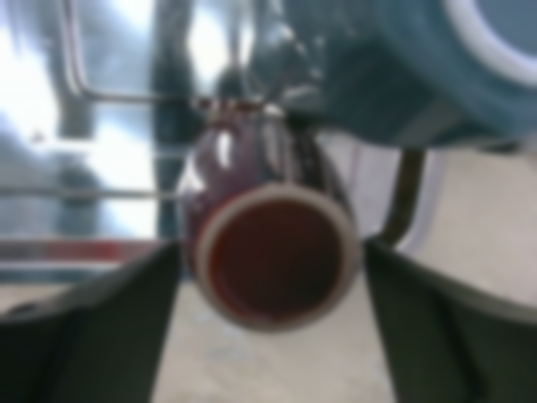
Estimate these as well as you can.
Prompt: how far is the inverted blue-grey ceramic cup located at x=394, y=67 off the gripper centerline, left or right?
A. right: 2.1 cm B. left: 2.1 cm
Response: A.

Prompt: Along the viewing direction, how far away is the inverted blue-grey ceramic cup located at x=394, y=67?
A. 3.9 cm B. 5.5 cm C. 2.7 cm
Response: B.

